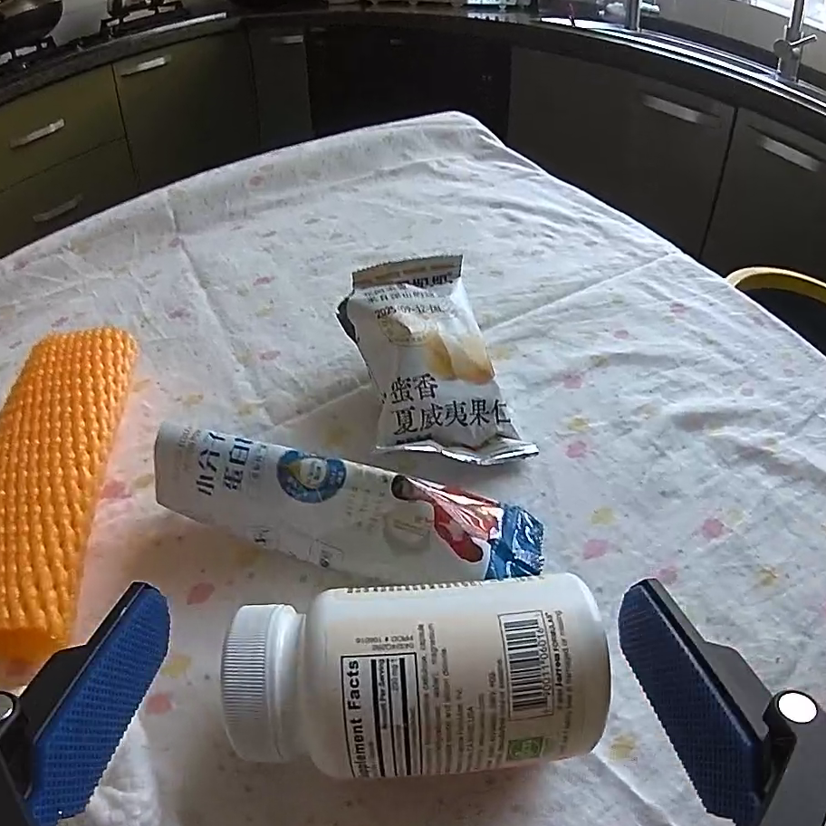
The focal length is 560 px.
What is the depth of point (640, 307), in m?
0.264
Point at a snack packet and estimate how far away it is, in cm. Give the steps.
Position in the image: (437, 376)
Endpoints: (373, 383), (486, 348)
Apparent size = √((486 − 373)² + (383 − 348)²) = 118 px
Physical size ≈ 4.4 cm
Distance = focal length × physical size / apparent size = 560 × 4.4 / 118 = 20.9 cm
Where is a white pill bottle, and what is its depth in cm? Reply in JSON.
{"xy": [418, 673], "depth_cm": 10.3}
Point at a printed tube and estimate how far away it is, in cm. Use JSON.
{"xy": [337, 502], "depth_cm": 15.9}
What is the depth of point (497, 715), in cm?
10.1
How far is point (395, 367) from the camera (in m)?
0.194
